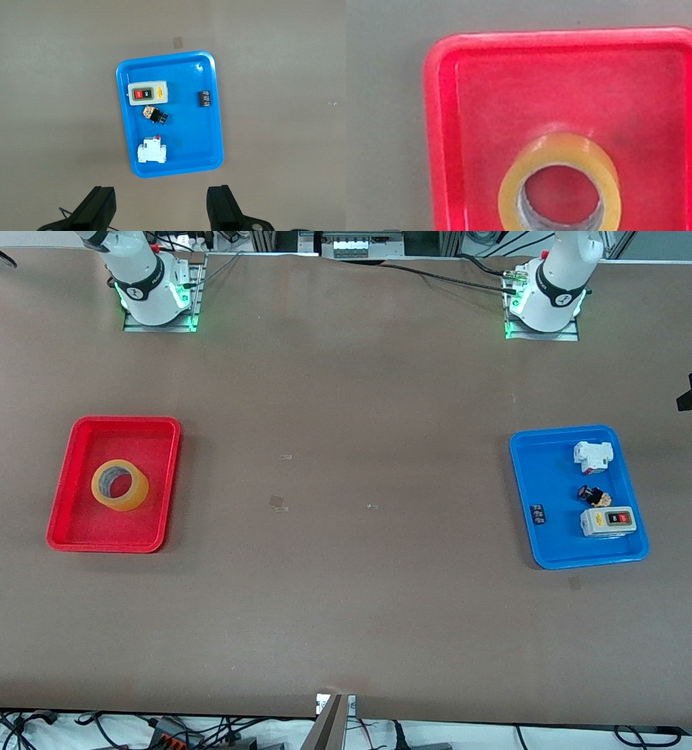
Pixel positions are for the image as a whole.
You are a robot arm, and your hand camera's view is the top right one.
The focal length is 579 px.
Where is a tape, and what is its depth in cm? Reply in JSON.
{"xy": [509, 204], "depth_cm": 52.0}
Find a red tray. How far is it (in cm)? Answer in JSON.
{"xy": [573, 39], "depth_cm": 52.4}
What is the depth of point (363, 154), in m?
0.561
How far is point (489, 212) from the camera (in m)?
0.566
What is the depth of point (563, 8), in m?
0.541
